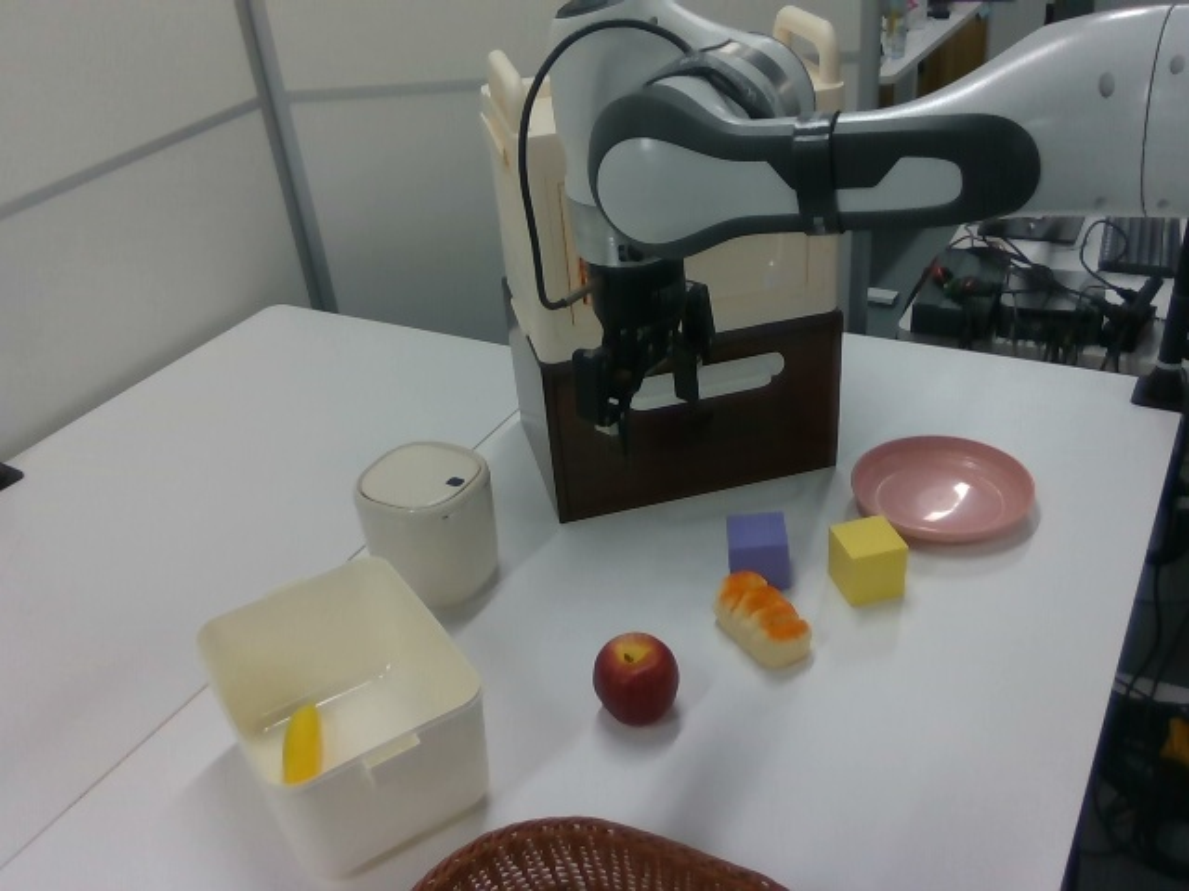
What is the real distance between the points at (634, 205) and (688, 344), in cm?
26.3
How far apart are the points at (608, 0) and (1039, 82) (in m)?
0.279
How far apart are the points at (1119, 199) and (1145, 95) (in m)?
0.057
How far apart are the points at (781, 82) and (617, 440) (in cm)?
31.3
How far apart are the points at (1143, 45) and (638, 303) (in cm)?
37.6
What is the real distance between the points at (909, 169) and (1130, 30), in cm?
12.8
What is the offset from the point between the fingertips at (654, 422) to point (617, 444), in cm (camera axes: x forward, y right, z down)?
-4.2, -3.2, 1.9
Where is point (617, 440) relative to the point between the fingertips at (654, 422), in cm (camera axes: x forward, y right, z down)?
-4.3, -3.2, 1.6
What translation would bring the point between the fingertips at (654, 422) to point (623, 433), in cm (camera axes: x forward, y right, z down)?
-4.8, -2.8, 1.0
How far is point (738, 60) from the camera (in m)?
0.705
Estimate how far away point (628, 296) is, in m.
0.838
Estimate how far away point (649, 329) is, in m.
0.884
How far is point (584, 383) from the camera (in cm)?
86.5
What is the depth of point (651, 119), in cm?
65.0
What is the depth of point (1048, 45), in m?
0.600
